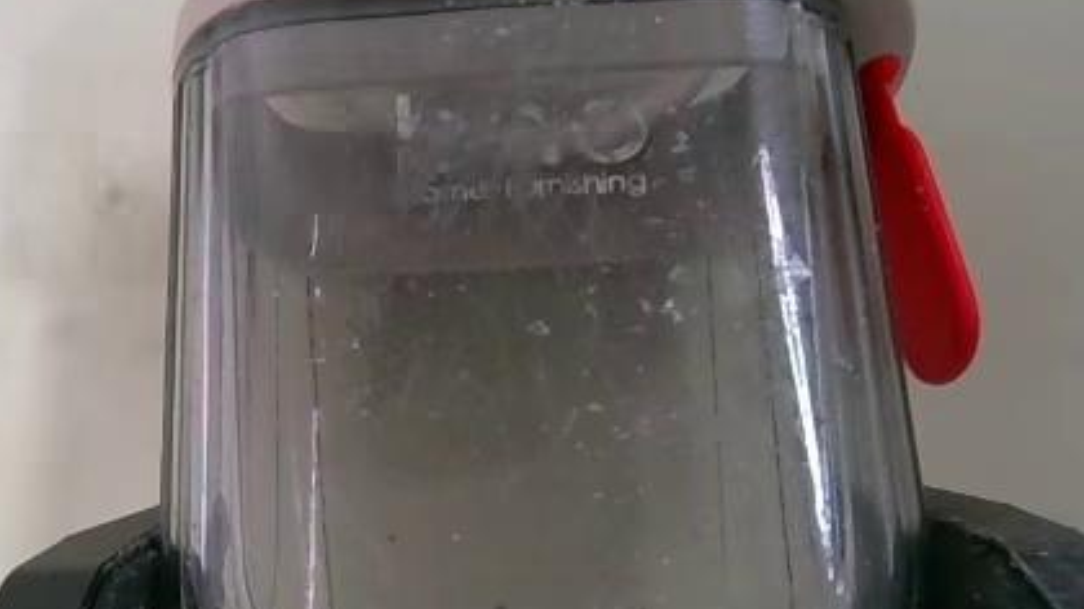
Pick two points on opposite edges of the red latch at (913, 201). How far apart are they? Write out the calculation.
True span ≈ 3.2 cm
Edges: (885, 58), (950, 380)
Span in the image = √((950 − 885)² + (380 − 58)²) = 328 px
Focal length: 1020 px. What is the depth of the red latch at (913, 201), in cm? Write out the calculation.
Distance = focal length × true span / span in the image = 1020 × 3.2 / 328 = 10.0 cm
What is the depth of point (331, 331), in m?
0.088
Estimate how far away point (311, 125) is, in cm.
9.0
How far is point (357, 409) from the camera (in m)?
0.087
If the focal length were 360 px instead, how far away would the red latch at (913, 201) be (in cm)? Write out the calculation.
Distance = focal length × true span / span in the image = 360 × 3.2 / 328 = 3.5 cm
